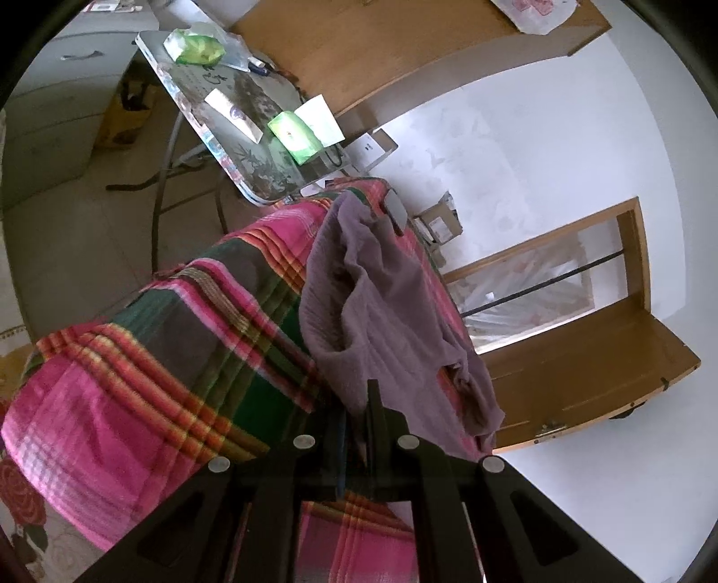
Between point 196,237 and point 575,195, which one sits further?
point 575,195

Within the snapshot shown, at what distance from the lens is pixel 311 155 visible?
52.1 cm

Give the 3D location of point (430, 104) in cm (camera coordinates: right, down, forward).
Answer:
(39.7, -113.3, 113.1)

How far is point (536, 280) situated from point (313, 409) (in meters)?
2.036

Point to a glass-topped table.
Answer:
(234, 148)

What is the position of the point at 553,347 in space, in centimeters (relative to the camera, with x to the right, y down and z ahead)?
(140.0, 23.7, 159.2)

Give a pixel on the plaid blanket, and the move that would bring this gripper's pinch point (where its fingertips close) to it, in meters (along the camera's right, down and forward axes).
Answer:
[180,359], offset (-0.092, -0.011, -0.009)

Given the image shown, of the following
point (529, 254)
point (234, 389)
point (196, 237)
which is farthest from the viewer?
point (529, 254)

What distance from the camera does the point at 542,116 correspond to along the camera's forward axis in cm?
94.1

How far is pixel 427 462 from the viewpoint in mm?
69

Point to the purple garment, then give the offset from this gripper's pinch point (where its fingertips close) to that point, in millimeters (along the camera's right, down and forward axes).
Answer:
(395, 305), offset (44, -45, 174)

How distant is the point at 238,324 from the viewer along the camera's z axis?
0.162 meters

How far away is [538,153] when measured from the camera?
1.069 metres

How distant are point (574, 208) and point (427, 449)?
5.745ft

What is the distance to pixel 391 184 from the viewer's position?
142.9 centimetres

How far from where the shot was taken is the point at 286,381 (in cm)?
17.9

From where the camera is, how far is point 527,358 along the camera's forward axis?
1.677 m

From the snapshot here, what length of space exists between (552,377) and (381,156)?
1.623m

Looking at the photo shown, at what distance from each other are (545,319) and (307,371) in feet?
7.247

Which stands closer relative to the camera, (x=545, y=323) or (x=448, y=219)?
(x=448, y=219)
